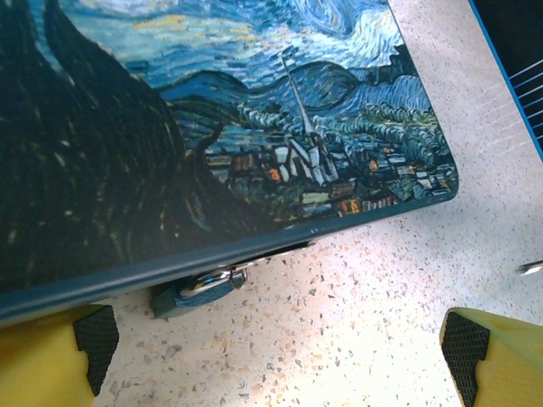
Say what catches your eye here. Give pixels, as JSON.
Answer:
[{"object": "padlock", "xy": [202, 289]}]

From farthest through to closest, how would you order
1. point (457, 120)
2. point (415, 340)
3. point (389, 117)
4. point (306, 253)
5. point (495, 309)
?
point (457, 120)
point (495, 309)
point (415, 340)
point (306, 253)
point (389, 117)

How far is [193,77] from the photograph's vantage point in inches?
2.59

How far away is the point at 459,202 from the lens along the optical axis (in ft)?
0.92

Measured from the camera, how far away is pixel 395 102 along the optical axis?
0.11 meters

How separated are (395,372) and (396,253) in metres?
0.07

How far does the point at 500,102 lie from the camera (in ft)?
1.47

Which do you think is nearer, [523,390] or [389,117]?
[523,390]

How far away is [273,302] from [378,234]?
3.56 inches

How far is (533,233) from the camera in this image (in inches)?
14.07

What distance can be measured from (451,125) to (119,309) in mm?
336

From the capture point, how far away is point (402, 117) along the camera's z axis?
110mm

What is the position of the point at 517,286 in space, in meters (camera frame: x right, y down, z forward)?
(0.220, 0.074, 0.292)

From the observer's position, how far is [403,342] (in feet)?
0.61

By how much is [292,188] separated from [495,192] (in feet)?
1.14

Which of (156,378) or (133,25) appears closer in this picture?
(133,25)

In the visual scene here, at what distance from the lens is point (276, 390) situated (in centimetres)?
13.4

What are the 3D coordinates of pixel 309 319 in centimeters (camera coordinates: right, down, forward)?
(1.8, 5.5, 15.5)
